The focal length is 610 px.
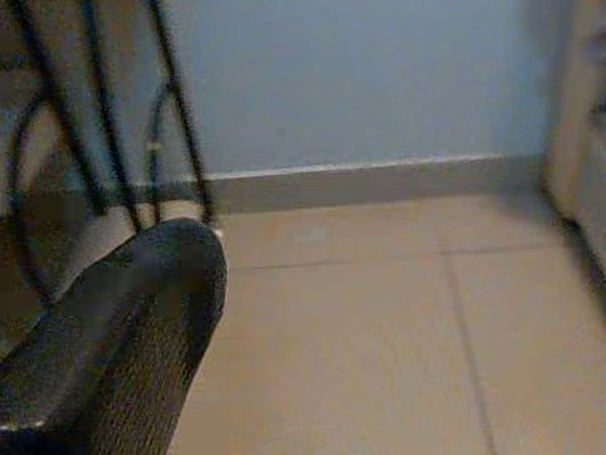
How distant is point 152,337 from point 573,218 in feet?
3.83

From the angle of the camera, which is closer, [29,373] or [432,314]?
[29,373]

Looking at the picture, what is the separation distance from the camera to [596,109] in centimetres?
95.0

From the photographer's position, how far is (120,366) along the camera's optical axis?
6.8 cm

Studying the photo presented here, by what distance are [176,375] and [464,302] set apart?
3.275 feet

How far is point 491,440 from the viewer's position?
33.02 inches

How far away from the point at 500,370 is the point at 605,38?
0.53 metres

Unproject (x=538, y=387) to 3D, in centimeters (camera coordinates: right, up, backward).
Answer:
(34.9, -23.8, -88.4)

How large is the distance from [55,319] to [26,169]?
0.99 metres

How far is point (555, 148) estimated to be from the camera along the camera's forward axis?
43.78 inches

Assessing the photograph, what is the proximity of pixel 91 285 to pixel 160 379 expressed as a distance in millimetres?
14

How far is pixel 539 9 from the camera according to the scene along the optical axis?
3.285ft

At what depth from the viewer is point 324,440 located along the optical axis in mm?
878

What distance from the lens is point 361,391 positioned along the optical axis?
36.45 inches

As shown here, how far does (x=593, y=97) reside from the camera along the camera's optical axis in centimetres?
94.3

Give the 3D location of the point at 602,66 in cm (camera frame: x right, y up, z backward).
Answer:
(46.8, 25.2, -89.5)

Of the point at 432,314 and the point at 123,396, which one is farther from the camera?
the point at 432,314

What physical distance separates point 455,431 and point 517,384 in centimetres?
12.3

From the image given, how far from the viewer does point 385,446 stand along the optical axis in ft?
2.81

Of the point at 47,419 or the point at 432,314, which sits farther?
the point at 432,314

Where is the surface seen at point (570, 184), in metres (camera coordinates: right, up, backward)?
(0.497, 0.079, -1.081)
